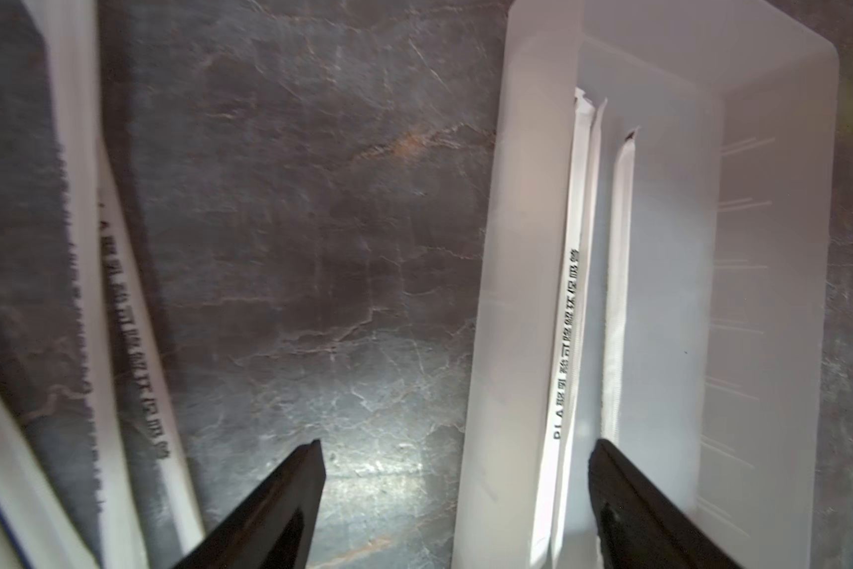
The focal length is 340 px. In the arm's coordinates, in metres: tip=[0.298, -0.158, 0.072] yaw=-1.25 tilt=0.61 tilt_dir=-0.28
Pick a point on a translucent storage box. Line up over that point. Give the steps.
Translucent storage box: pixel (707, 70)
Going straight down, the gripper lands at: (404, 389)
Error right in the picture ≈ 0.182 m
Error up in the picture ≈ 0.164 m
Picture right, in the arm's axes = (cos(yaw), sin(yaw)) = (cos(-1.25), sin(-1.25)) = (0.315, -0.949)
Picture up, in the arm's axes = (-sin(yaw), cos(yaw)) = (0.949, 0.315)
Move = error right * picture right + error up * picture up = 0.182 * (0.315, -0.949) + 0.164 * (0.949, 0.315) = (0.213, -0.121) m
Target = tip + move = (0.298, -0.158) + (0.213, -0.121) = (0.511, -0.279) m
Distance to move = sqrt(0.213^2 + (-0.121)^2) = 0.245 m
Lined up to begin with (within 0.02 m)? 0.245 >= 0.02, so no
